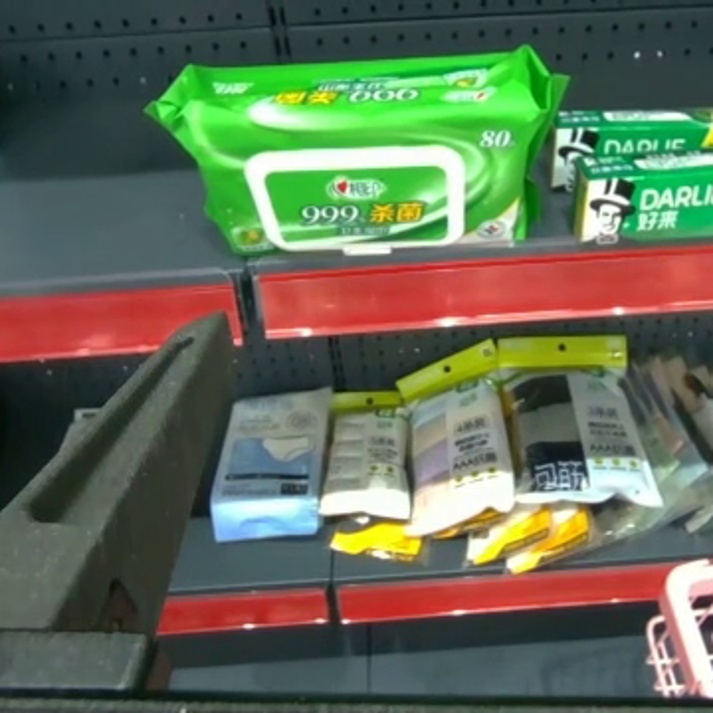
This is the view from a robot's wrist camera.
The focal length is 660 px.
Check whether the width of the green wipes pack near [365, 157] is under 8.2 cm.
no

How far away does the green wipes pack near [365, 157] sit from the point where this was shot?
About 33.5 cm.

